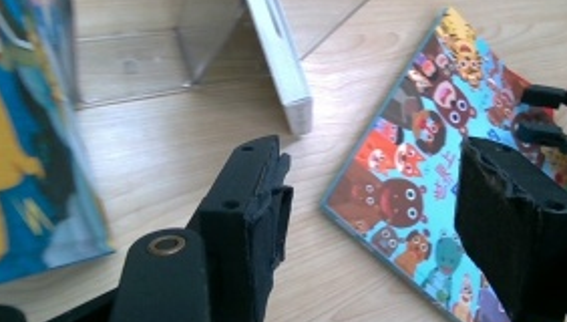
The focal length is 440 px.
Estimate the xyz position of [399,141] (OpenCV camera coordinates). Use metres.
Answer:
(0.100, -0.016, 0.369)

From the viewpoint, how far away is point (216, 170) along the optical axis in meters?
0.321

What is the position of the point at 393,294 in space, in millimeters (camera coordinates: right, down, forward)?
(92, 112, 356)

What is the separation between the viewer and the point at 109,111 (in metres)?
0.300

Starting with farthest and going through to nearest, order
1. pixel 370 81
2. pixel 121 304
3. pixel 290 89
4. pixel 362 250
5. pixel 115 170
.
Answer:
pixel 370 81
pixel 362 250
pixel 115 170
pixel 290 89
pixel 121 304

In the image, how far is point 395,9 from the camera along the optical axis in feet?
1.419

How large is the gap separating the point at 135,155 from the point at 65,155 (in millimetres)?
48

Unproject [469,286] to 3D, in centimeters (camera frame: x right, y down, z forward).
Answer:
(16.2, 11.0, 36.5)

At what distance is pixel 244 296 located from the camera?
0.081m

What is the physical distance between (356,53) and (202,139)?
0.558 ft

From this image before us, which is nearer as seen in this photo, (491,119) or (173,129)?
(173,129)

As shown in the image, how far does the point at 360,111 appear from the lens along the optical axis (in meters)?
0.385

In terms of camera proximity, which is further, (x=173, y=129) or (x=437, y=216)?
(x=437, y=216)

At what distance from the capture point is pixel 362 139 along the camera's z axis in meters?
0.356

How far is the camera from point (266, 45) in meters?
0.222

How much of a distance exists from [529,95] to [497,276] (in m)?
0.422

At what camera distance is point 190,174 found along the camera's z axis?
313 millimetres

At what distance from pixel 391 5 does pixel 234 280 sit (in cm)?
41.0

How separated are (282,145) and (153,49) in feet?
0.381

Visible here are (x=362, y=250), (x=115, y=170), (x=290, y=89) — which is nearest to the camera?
(x=290, y=89)

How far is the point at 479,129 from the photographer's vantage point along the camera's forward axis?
1.361 feet

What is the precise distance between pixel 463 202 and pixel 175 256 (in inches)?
2.66

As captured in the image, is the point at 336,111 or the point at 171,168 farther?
the point at 336,111
